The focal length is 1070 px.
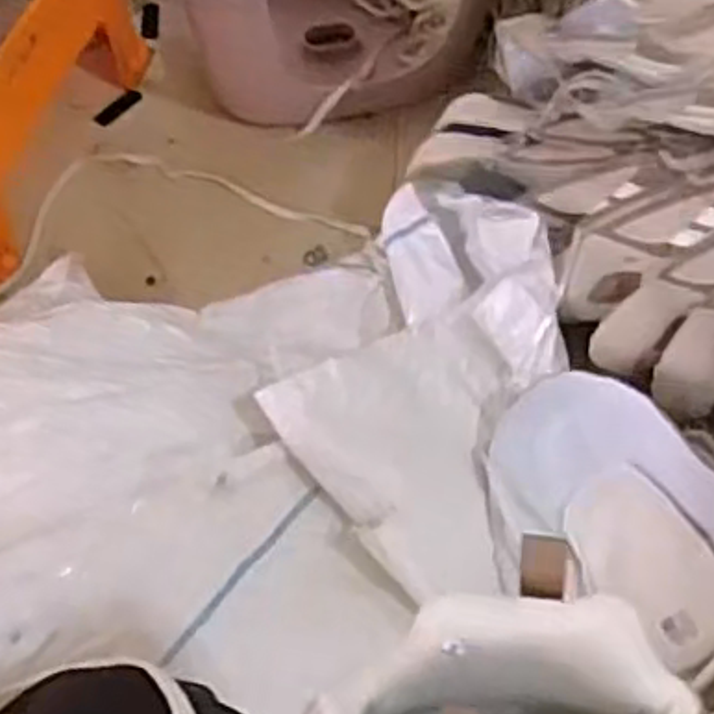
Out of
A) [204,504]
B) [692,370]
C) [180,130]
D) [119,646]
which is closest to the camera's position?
[119,646]

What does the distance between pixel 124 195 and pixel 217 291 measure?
0.158m

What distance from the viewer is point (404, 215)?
0.881m

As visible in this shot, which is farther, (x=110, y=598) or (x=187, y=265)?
(x=187, y=265)

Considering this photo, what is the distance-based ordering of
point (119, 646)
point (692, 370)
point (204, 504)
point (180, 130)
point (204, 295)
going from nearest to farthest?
point (119, 646) → point (204, 504) → point (692, 370) → point (204, 295) → point (180, 130)

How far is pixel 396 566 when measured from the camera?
710 millimetres

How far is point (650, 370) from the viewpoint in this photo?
0.792m

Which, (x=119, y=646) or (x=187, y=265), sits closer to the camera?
(x=119, y=646)

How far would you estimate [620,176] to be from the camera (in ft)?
2.758

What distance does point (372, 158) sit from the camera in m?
1.018

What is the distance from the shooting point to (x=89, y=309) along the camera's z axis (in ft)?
2.609

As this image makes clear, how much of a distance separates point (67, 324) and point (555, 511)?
0.378 meters

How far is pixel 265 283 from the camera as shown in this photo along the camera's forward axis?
2.965 feet

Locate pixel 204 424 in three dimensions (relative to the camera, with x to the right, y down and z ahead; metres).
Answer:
(-0.109, 0.048, 0.761)

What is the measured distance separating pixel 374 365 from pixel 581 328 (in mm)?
169

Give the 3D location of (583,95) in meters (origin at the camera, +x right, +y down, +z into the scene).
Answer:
(0.176, -0.204, 0.846)

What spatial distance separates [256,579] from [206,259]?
34.6 centimetres

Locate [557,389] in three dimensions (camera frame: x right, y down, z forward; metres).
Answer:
(0.144, 0.024, 0.774)

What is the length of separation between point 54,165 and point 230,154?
0.165 metres

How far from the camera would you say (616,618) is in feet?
1.127

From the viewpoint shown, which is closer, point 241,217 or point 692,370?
point 692,370

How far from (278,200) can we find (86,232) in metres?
0.178

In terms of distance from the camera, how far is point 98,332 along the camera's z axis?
783 mm
